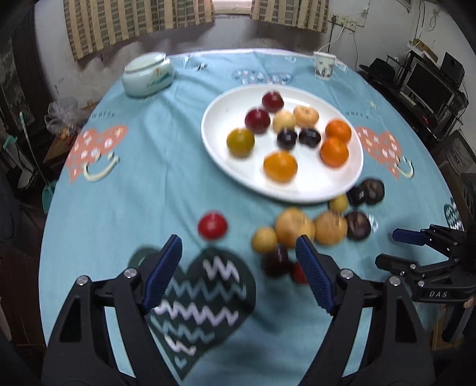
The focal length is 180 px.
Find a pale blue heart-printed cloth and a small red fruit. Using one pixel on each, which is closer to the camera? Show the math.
Pale blue heart-printed cloth: pixel (143, 184), depth ≈ 22.4 cm
Small red fruit: pixel (213, 225), depth ≈ 18.0 cm
Compare the depths: 18.0 < 22.4
Closer: small red fruit
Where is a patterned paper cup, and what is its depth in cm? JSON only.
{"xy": [324, 65], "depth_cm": 40.1}
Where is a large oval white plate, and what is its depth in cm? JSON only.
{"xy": [226, 154], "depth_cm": 24.8}
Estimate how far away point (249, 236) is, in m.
0.197
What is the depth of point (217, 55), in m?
0.493
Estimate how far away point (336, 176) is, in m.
0.236
